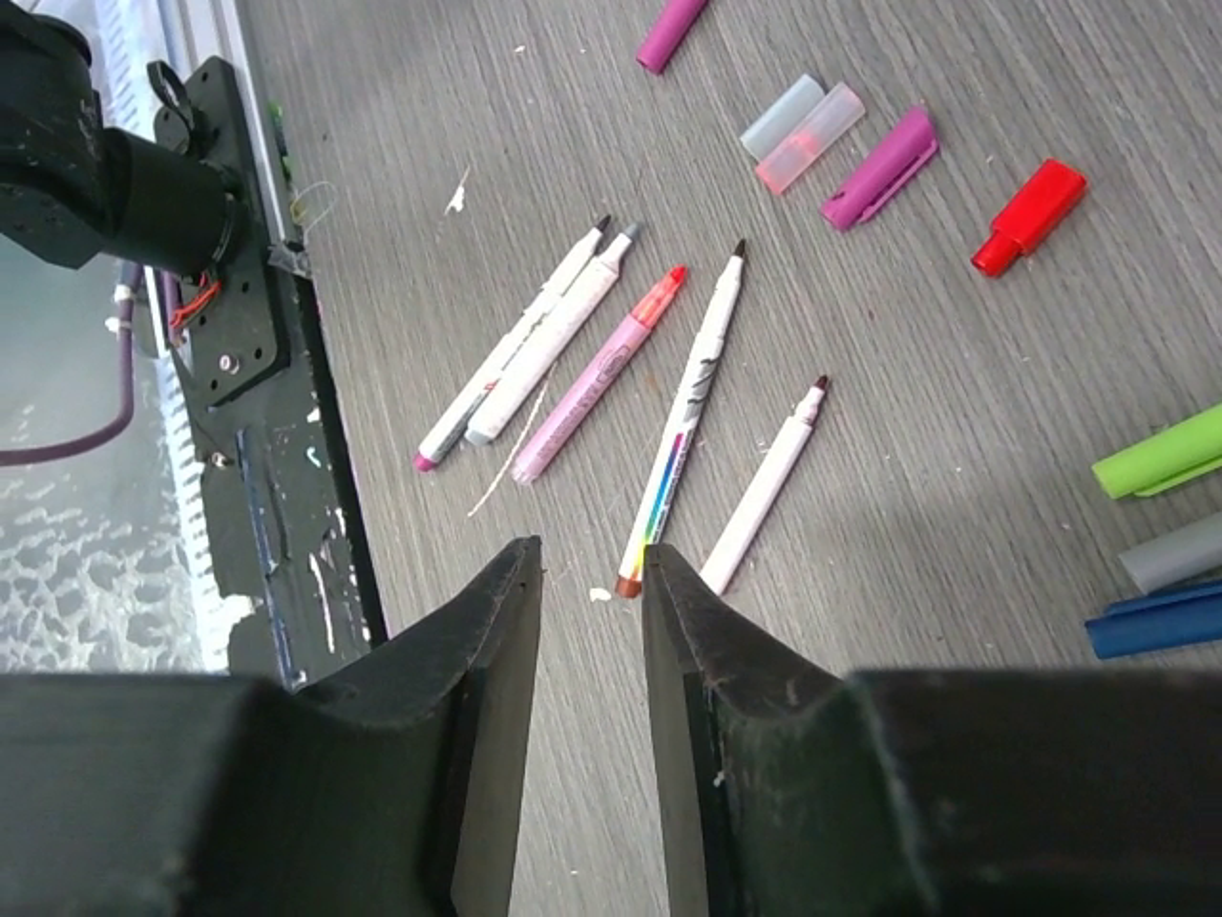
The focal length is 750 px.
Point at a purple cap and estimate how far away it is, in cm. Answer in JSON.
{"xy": [909, 144], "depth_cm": 23.2}
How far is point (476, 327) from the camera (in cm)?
33.0
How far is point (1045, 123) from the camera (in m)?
0.22
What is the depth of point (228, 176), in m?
0.41
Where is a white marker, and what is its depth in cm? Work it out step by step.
Pixel: (600, 276)
Edges: (470, 442), (637, 223)
Apparent size = √((637 - 470)² + (442 - 223)²) = 275 px
Actual size ≈ 11.1 cm
Depth = focal length × actual size / apparent size = 750 × 11.1 / 275 = 30.3 cm
